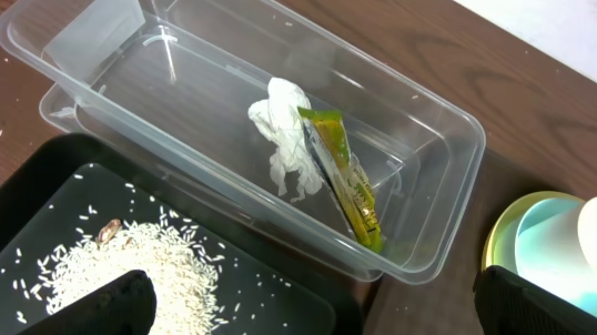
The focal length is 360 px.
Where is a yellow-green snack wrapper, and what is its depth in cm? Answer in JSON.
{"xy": [325, 135], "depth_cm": 30.7}
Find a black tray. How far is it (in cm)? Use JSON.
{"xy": [311, 305], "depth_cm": 29.7}
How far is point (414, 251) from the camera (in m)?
0.243
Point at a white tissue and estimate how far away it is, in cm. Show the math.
Location: (273, 114)
Edges: (269, 83), (308, 193)
Size in the image = sqrt((308 - 269)^2 + (193 - 83)^2) = 117 px
True size ≈ 10.3 cm
Depth = focal length * true size / size in the image = 360 * 10.3 / 117 = 31.7 cm
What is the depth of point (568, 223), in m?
0.281
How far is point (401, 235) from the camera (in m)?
0.304
